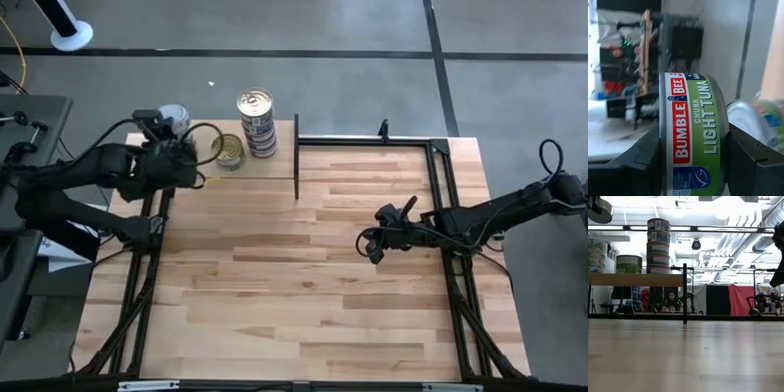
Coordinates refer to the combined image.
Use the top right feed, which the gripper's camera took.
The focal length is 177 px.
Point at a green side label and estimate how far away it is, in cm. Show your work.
Pixel: (710, 116)
Edge pixels: (667, 134), (719, 134)
Apparent span = 719 - 667 = 52 px
True span ~ 2.5 cm
Depth = focal length * true span / apparent span = 177 * 2.5 / 52 = 8.5 cm
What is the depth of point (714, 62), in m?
2.477
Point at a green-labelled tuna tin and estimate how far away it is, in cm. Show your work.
Pixel: (691, 136)
Edge pixels: (665, 134), (725, 134)
Apparent span = 725 - 665 = 60 px
True span ~ 2.9 cm
Depth = focal length * true span / apparent span = 177 * 2.9 / 60 = 8.6 cm
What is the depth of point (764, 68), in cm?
162.7
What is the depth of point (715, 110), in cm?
8.7
